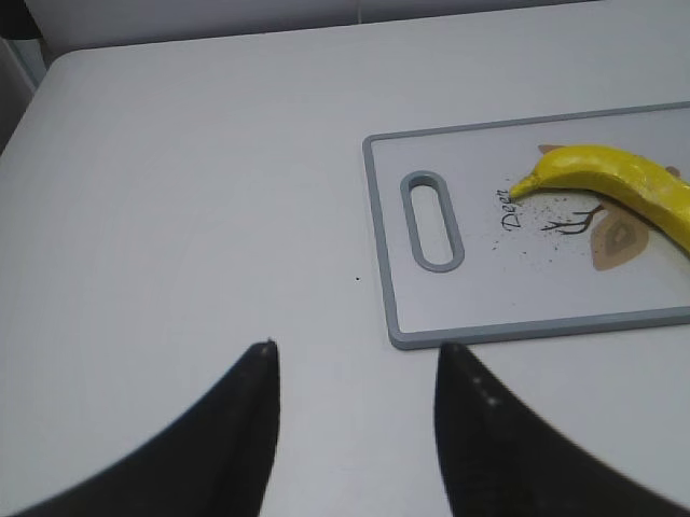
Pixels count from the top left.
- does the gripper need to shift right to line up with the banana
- Yes
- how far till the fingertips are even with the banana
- About 29.1 cm
